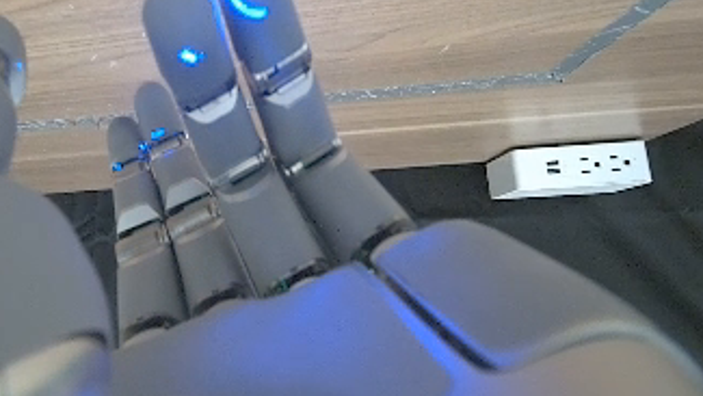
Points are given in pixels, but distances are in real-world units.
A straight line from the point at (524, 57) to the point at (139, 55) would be 25.6 centimeters long.
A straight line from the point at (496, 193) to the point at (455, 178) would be 4.8 centimeters long.
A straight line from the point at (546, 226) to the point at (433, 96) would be 32.3 centimeters long.
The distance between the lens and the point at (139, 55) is 27.1 centimeters.
